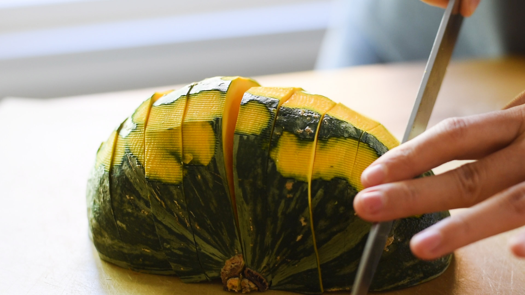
The depth of the kabocha squash at (247, 192) is 12.7 inches.
Straight-line distance, the sliced squash at (293, 194) to the kabocha squash at (247, 192): 0.9 inches.
The camera is separated from the sliced squash at (293, 194) by 12.5 inches.
The difference in camera distance, the spot at (133, 194) minus the spot at (443, 239), is 3.3 inches.
The spot at (293, 172) sits 12.5 inches from the camera.
In this image, the depth of the spot at (215, 95) is roughly 13.2 inches.
Between the spot at (215, 95) and the spot at (443, 239), the distance is 5.2 inches.
